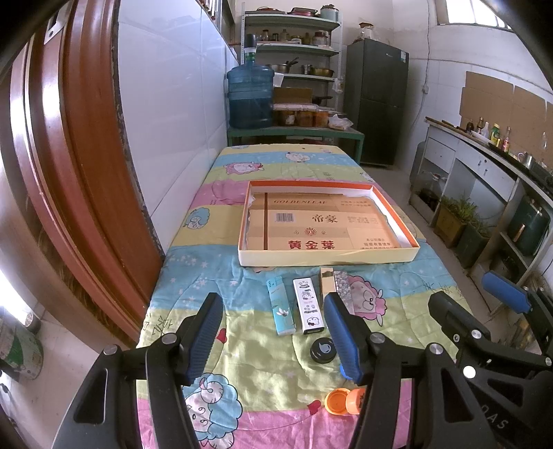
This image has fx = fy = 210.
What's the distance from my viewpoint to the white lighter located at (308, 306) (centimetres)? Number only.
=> 25.1
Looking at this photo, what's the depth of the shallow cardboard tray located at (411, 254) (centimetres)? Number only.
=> 30.6
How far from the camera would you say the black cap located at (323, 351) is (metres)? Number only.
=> 0.204
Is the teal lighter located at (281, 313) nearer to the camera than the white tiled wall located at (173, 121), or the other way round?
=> teal lighter
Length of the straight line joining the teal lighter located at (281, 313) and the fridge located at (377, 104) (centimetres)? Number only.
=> 231.3
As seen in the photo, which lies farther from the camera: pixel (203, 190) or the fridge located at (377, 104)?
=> fridge located at (377, 104)
